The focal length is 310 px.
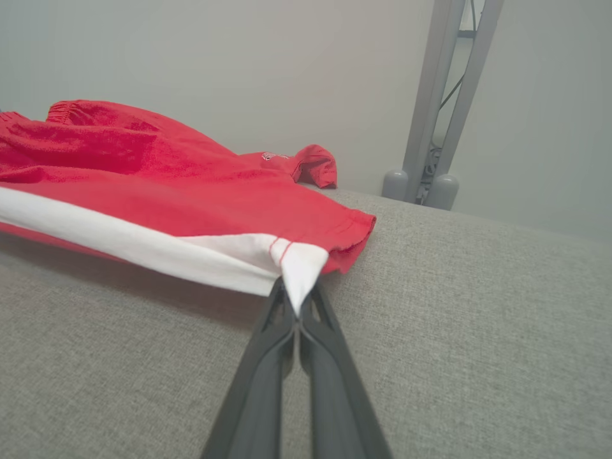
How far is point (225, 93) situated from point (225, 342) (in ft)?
1.574

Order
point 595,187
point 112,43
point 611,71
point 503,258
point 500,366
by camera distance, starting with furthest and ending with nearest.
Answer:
point 112,43 → point 595,187 → point 611,71 → point 503,258 → point 500,366

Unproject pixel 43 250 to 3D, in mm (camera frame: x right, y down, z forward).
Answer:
(-200, 15, 227)

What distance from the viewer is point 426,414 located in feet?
0.422

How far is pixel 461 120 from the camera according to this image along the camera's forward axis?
449mm

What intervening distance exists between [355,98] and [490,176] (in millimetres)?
229

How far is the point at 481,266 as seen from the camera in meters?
0.201

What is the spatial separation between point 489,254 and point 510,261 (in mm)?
13

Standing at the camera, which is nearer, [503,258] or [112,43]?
[503,258]

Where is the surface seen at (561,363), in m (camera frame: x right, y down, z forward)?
(0.122, 0.063, 0.146)

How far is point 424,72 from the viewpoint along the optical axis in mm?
428

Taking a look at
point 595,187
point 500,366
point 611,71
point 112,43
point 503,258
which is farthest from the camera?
point 112,43

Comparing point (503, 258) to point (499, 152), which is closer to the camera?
point (503, 258)

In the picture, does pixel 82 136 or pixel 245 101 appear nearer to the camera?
pixel 82 136

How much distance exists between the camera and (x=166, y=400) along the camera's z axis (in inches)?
5.32

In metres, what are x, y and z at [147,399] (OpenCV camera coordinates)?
(-0.073, 0.078, 0.136)

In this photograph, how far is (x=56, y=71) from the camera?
624 mm

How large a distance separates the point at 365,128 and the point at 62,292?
43.4 cm

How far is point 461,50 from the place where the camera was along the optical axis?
0.406 metres

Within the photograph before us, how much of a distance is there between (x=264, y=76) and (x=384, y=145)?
0.211 m

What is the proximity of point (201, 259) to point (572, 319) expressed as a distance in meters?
0.195

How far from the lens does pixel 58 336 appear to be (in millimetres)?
165

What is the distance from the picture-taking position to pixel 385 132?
1.599 ft
